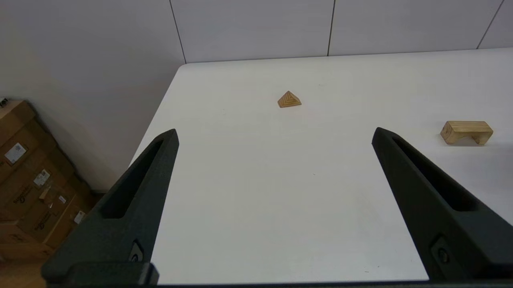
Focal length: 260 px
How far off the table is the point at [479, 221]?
~25.1 cm
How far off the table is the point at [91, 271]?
~26.0 cm
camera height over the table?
~31.8 cm
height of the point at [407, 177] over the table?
~24.0 cm
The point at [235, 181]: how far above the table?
~0.0 cm
